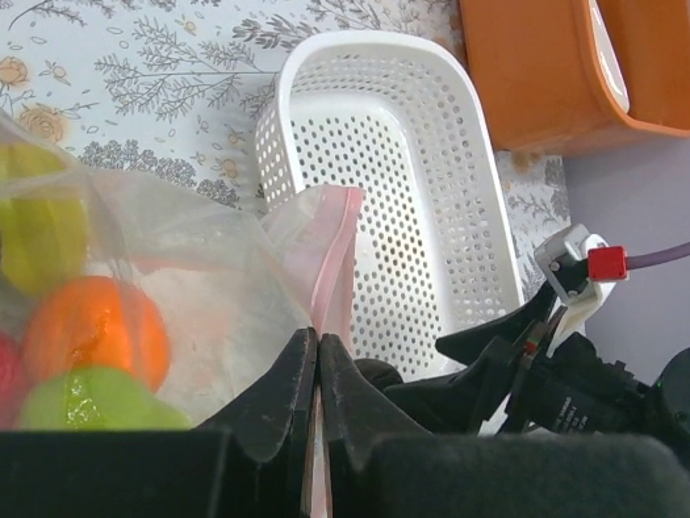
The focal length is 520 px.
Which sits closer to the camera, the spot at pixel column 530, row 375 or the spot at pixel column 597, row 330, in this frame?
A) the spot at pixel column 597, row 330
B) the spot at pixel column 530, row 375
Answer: B
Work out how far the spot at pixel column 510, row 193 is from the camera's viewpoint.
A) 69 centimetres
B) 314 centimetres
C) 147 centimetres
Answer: A
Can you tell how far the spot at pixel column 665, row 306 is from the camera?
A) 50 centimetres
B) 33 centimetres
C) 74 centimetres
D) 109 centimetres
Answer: C
